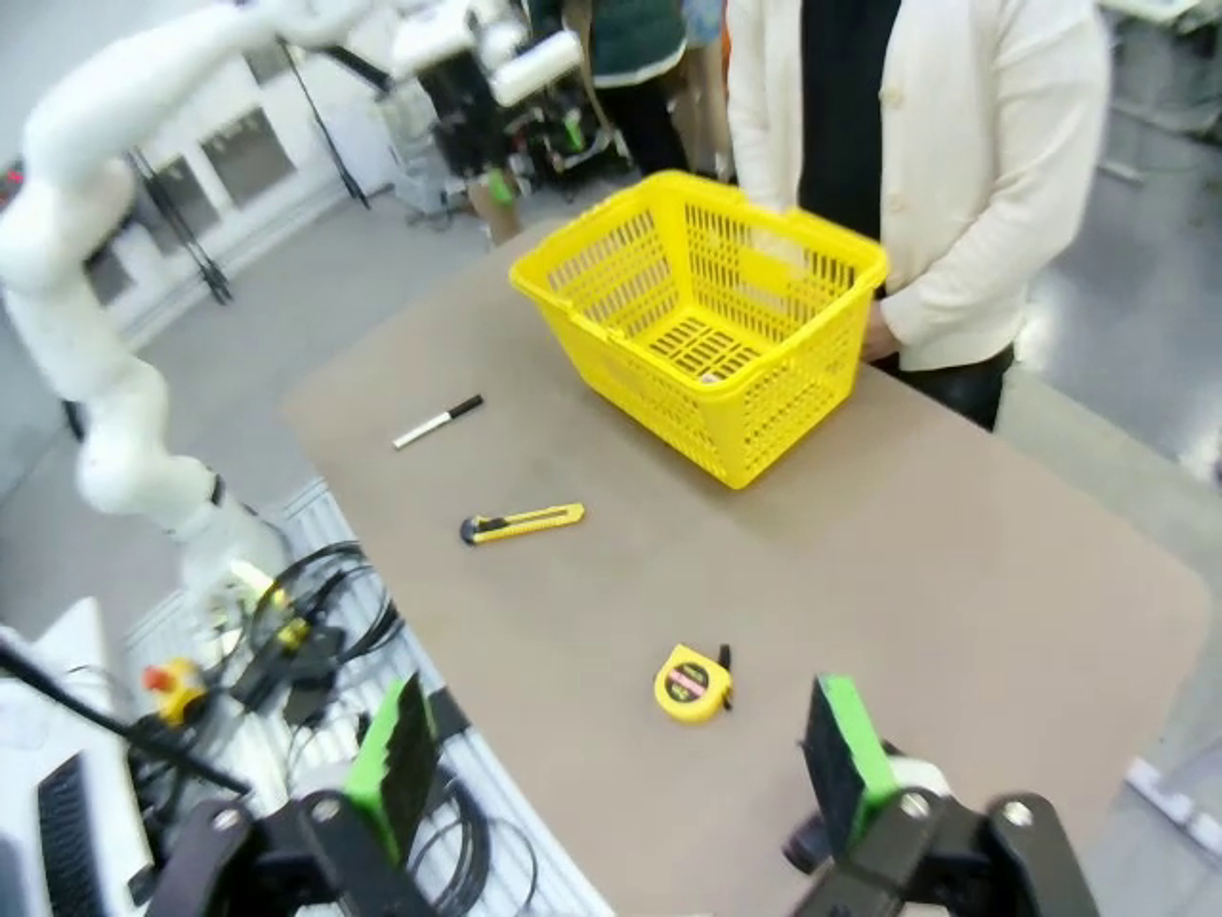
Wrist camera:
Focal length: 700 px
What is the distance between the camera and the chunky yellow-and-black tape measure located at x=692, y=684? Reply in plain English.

Roughly 57.4 cm from the viewpoint.

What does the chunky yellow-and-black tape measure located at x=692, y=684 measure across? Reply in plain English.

I'd say 6.6 cm.

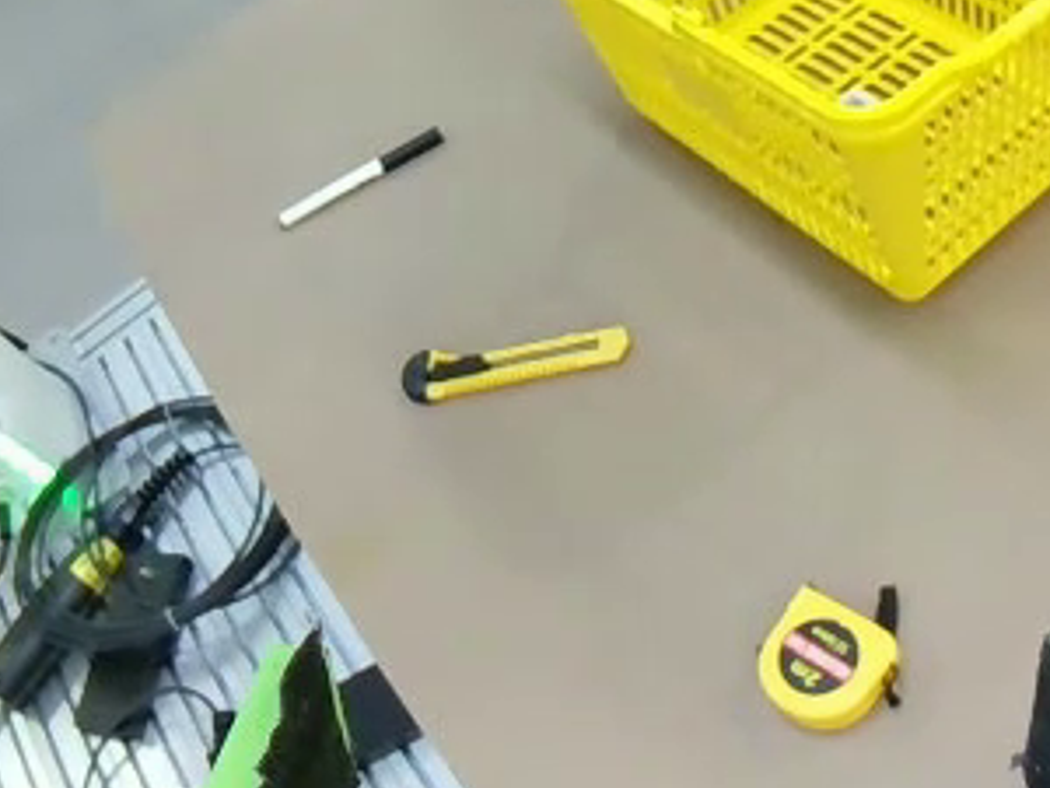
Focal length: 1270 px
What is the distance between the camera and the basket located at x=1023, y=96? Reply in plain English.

Roughly 62.7 cm from the viewpoint.

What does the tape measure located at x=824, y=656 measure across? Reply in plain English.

I'd say 6.7 cm.

